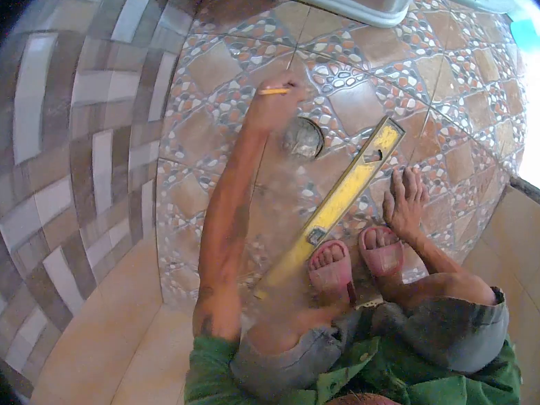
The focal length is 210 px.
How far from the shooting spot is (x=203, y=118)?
40.9cm

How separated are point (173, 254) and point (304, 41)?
0.64m

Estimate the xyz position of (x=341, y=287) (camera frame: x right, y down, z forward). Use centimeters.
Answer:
(19.1, 23.0, 52.1)

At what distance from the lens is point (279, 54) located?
1.094ft

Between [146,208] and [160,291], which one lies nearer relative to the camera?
[146,208]

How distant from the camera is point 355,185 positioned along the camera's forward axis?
0.41 meters

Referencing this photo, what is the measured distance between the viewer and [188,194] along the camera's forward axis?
19.37 inches

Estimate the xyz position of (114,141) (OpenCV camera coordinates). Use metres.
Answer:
(-0.272, -0.106, 0.286)

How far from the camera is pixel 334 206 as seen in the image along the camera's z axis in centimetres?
44.1

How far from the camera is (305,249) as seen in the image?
1.647ft

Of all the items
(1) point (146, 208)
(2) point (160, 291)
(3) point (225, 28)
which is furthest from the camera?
(2) point (160, 291)

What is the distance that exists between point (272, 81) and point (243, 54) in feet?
0.39

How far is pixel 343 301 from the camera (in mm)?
539

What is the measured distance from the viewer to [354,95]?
1.142ft

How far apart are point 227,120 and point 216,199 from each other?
18.3cm

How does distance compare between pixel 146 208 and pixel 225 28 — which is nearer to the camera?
pixel 225 28

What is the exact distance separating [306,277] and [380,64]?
21.15 inches

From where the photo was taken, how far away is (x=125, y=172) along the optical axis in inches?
13.73

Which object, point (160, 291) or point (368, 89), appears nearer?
point (368, 89)

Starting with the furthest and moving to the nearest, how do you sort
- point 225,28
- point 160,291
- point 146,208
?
point 160,291
point 146,208
point 225,28

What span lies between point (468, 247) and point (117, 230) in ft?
3.22

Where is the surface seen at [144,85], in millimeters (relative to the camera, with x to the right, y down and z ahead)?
(-237, -217, 301)

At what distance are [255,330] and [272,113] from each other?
0.67 meters
